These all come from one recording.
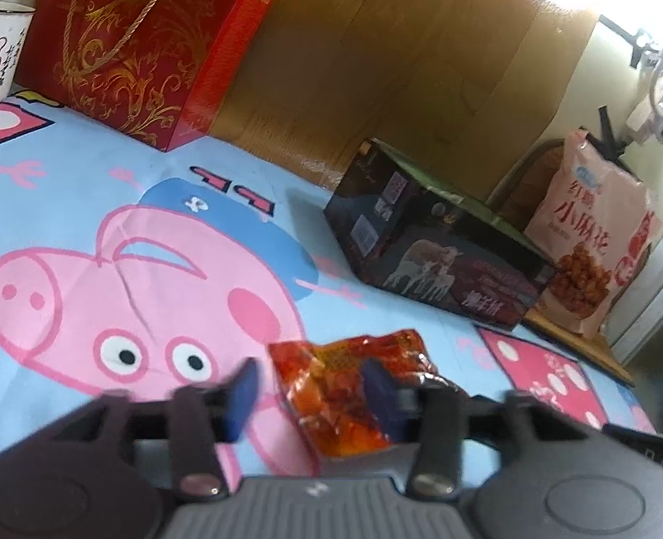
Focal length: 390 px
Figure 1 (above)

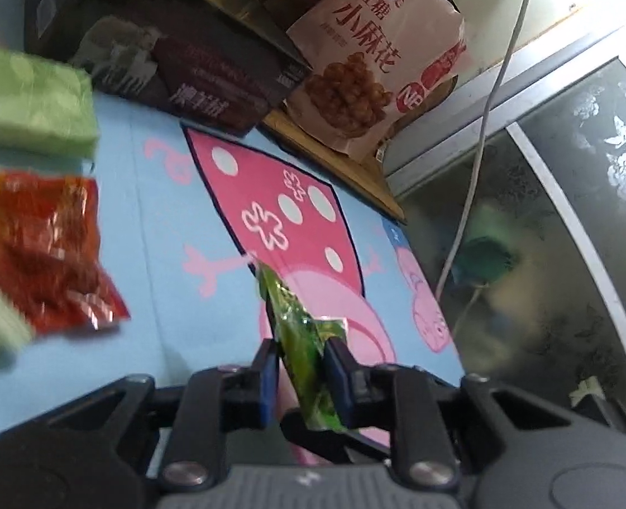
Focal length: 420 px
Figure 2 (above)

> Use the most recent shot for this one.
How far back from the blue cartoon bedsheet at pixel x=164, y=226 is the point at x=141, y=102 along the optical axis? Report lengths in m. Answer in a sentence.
The point at x=141, y=102 is farther by 0.034 meters.
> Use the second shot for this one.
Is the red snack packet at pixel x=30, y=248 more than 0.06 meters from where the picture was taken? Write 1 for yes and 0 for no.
1
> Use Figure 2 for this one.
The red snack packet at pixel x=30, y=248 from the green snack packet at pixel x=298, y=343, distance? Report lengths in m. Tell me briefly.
Just about 0.104 meters.
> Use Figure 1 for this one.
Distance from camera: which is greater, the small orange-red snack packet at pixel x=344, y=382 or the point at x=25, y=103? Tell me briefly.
The point at x=25, y=103, I'd say.
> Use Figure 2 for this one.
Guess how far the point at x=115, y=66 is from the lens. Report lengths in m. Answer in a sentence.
The depth is 0.209 meters.
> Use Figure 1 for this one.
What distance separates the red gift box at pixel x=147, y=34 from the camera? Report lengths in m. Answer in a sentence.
The red gift box at pixel x=147, y=34 sits about 0.257 meters away.
